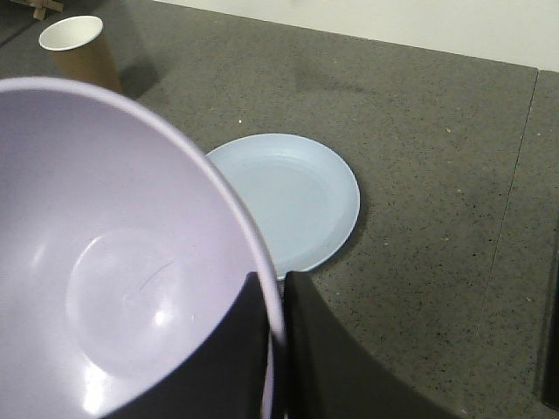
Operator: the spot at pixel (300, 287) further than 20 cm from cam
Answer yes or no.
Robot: no
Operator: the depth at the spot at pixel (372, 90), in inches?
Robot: roughly 26.1 in
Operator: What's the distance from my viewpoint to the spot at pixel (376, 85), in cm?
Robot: roughly 67.1 cm
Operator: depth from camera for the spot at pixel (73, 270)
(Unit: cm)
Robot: roughly 16.3 cm
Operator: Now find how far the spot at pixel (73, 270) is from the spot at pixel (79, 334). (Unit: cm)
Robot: roughly 2.4 cm
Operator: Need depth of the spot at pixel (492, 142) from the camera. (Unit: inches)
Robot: roughly 22.3 in
